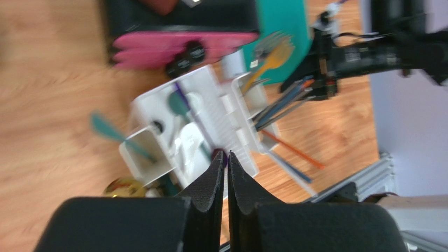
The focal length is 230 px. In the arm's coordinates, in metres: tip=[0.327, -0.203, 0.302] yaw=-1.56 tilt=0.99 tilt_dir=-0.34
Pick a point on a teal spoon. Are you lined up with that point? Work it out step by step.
Teal spoon: pixel (176, 103)
Going straight down, the gripper lands at: (152, 142)
Gap right in the image ≈ 0.034 m
Gap up in the image ≈ 0.068 m
Image right, in the arm's axes = (cos(yaw), sin(yaw)) = (cos(-1.56), sin(-1.56)) = (0.011, -1.000)
Image up, in the arm's axes = (-sin(yaw), cos(yaw)) = (1.000, 0.011)
Move = gap right * image right + gap up * image up = 0.034 * (0.011, -1.000) + 0.068 * (1.000, 0.011) = (0.068, -0.033) m
New position = tip + move = (0.327, -0.203) + (0.068, -0.033) = (0.395, -0.236) m
Distance to move = sqrt(0.068^2 + (-0.033)^2) = 0.076 m
Lined up (within 0.02 m)? 0.076 >= 0.02, so no
